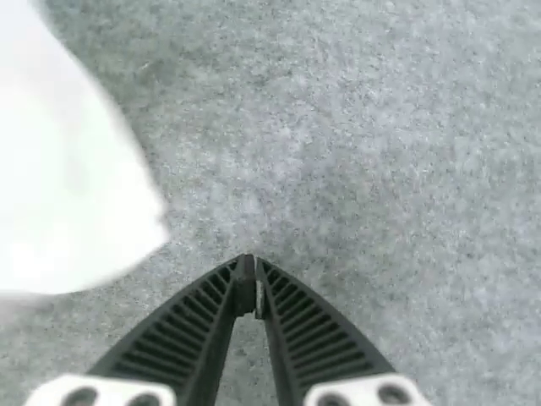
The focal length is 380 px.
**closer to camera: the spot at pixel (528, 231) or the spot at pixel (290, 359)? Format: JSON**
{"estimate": "spot at pixel (290, 359)"}

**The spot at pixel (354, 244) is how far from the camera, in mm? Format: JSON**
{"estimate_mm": 191}

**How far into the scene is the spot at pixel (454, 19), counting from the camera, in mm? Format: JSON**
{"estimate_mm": 288}

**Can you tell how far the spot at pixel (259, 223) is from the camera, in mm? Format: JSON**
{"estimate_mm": 183}

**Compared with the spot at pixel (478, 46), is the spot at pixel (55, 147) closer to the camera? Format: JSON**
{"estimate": true}

